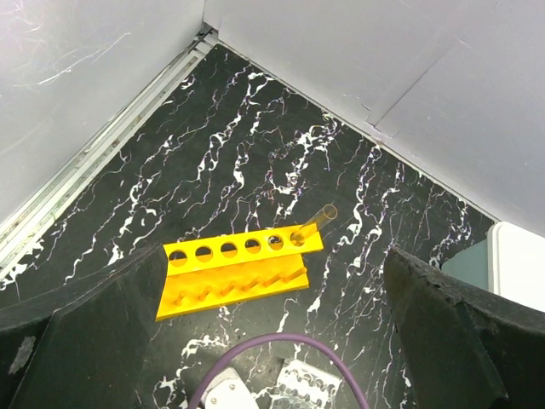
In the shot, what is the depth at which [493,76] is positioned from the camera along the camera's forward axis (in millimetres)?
570

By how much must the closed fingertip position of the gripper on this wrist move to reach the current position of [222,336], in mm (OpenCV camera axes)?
(-69, 164, 361)

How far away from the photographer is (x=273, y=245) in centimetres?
50.0

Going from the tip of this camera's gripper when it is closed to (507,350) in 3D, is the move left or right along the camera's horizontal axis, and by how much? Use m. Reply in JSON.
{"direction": "right", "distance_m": 0.044}

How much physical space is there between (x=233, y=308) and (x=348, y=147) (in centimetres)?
37.7

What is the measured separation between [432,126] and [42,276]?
2.226 feet

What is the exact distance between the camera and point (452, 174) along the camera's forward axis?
74.6 centimetres

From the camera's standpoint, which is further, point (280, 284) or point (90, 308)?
point (280, 284)

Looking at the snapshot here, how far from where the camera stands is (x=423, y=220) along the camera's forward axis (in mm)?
699

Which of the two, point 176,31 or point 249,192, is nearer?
point 249,192

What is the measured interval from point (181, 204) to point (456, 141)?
0.515m

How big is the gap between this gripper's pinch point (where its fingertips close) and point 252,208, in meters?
0.452

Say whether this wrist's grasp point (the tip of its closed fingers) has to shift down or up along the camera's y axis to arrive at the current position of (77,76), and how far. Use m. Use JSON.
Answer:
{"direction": "up", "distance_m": 0.183}

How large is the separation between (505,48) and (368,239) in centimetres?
35.9

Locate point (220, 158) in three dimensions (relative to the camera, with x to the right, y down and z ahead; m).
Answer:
(-0.086, -0.076, 0.618)

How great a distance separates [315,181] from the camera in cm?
65.9

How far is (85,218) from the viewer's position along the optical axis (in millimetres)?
518

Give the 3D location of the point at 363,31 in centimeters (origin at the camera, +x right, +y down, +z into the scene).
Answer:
(15.1, -28.7, 60.8)

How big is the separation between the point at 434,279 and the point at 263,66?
0.698m

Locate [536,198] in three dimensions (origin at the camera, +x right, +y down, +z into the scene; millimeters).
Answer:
(519, -11, 708)

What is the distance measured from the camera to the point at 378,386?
0.547m

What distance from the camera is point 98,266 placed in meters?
0.499

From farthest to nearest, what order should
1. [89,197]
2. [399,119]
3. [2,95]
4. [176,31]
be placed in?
[399,119], [176,31], [89,197], [2,95]

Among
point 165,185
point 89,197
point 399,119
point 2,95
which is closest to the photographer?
point 2,95

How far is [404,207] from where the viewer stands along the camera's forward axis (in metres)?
0.698

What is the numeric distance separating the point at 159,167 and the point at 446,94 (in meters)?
0.496

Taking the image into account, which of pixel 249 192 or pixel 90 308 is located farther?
pixel 249 192
